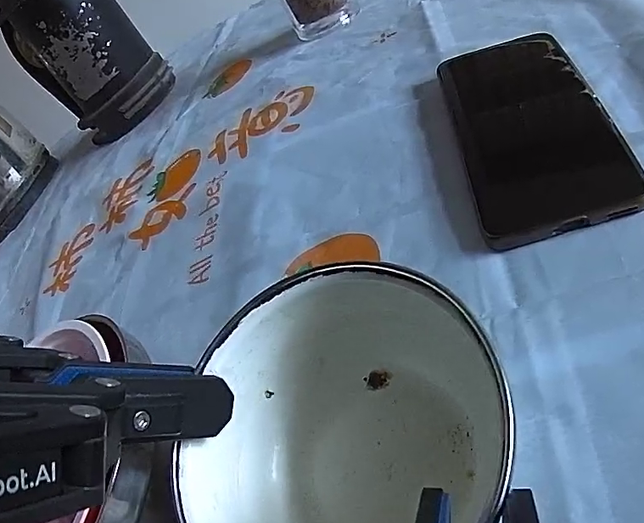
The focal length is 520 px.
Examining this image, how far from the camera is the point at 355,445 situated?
161 mm

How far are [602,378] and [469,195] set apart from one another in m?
0.110

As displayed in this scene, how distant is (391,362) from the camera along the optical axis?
0.162m

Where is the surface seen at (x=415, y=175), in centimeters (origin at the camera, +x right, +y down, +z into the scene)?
(4.5, -4.4, 25.9)

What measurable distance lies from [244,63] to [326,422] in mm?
439

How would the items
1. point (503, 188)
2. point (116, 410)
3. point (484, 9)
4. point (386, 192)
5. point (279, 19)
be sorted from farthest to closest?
point (279, 19), point (484, 9), point (386, 192), point (503, 188), point (116, 410)

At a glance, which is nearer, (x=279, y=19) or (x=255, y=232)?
(x=255, y=232)

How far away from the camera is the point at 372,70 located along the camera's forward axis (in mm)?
357

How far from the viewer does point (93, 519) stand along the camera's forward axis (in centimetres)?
14.8

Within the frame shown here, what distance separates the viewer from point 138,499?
0.160 m

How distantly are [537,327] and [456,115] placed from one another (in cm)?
13.9

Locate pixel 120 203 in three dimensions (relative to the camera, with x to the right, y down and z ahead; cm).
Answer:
(-18.0, -5.7, 43.9)

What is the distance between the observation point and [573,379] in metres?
0.154

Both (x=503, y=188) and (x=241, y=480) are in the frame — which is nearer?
(x=241, y=480)

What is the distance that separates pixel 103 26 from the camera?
1.674 feet

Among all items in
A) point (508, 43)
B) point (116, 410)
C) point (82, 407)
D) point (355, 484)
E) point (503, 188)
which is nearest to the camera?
point (82, 407)

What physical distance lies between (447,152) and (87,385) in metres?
0.205

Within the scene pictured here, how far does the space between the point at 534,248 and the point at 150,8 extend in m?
1.897

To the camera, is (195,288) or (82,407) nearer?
(82,407)

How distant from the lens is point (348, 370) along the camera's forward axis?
0.169 m

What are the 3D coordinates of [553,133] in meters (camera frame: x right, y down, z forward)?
(0.104, -0.064, 0.223)

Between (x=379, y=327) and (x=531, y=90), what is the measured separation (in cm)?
16.8

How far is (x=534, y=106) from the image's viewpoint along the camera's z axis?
0.241 m
